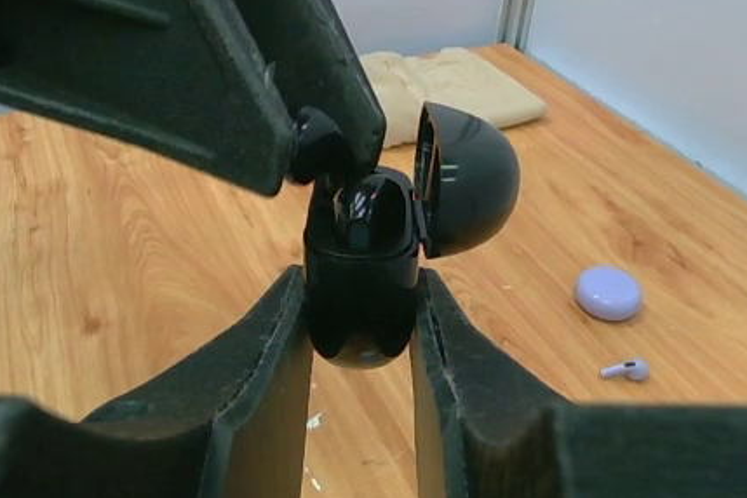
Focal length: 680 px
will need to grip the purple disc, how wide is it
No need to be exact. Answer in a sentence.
Side to side, the width of the purple disc is about 5 centimetres.

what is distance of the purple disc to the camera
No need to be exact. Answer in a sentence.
The distance between the lens and the purple disc is 50 centimetres.

